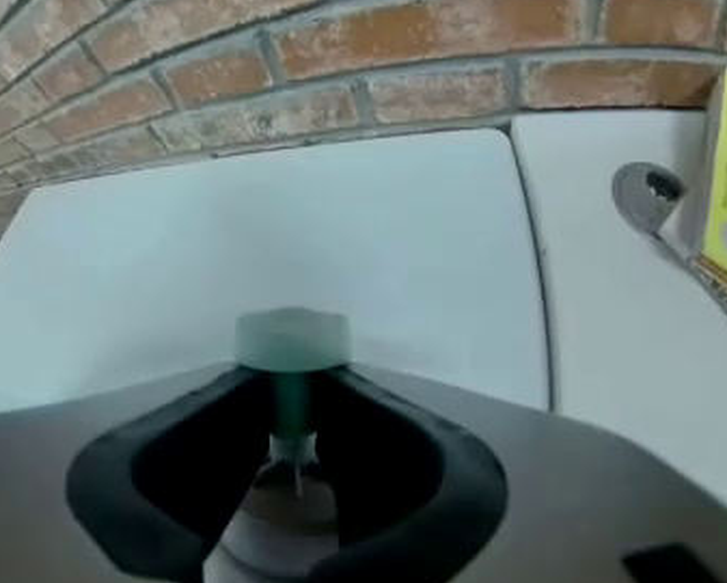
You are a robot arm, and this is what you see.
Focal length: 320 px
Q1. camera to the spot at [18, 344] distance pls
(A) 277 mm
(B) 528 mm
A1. A

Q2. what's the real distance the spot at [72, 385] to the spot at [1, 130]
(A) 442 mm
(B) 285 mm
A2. A

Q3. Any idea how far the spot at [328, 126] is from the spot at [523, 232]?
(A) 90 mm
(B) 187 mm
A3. B

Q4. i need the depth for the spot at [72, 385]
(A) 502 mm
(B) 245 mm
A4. B

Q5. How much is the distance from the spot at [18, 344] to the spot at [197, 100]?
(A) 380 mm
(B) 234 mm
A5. A

